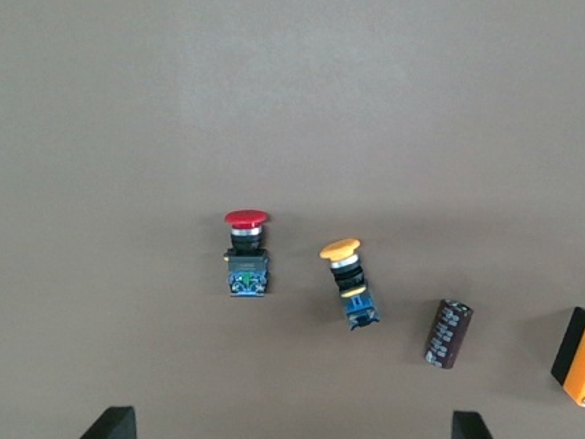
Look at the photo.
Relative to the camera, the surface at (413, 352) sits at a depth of 21.0 in.
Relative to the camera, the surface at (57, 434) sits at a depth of 22.7 in.
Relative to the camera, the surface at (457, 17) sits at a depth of 18.7 in.
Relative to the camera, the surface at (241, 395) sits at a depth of 21.8 in.
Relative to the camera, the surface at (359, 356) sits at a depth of 21.2 in.
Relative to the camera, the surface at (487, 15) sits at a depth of 18.6 in.
